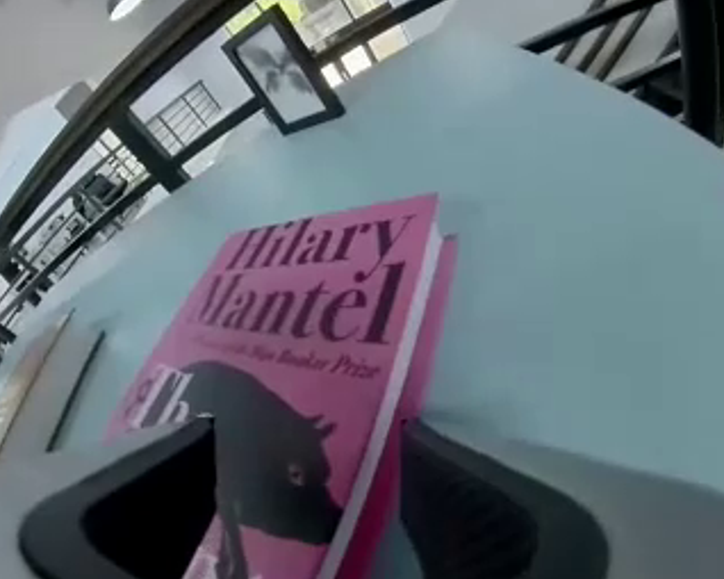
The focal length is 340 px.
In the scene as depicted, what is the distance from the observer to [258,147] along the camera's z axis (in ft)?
1.598

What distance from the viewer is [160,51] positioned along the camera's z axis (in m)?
0.486

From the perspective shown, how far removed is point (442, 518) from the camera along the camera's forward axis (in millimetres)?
79

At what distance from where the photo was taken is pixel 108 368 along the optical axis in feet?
0.907

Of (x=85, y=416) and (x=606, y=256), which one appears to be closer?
(x=606, y=256)

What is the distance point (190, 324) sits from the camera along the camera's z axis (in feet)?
0.565

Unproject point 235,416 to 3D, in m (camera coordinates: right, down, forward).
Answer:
(-0.048, 0.051, 0.126)

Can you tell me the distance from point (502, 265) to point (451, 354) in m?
0.048

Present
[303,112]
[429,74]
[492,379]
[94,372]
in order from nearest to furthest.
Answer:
[492,379] < [94,372] < [429,74] < [303,112]

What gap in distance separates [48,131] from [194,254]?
20.974 ft

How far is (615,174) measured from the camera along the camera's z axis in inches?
5.96

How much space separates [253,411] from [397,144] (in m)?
0.239

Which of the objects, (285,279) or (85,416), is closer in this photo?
(285,279)

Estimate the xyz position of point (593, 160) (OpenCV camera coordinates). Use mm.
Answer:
(126, -65, 164)

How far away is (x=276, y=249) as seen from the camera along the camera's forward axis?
0.595ft

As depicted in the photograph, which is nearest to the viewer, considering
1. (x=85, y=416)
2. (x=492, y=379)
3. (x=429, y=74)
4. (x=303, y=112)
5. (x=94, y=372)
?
(x=492, y=379)

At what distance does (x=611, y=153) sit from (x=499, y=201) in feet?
0.220

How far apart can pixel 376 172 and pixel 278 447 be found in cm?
21.5

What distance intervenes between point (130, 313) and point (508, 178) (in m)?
0.382

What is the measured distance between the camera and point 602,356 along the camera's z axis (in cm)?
11.1

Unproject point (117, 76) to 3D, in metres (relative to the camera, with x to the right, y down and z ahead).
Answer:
(-0.482, -0.426, 0.502)

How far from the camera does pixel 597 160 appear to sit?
162mm
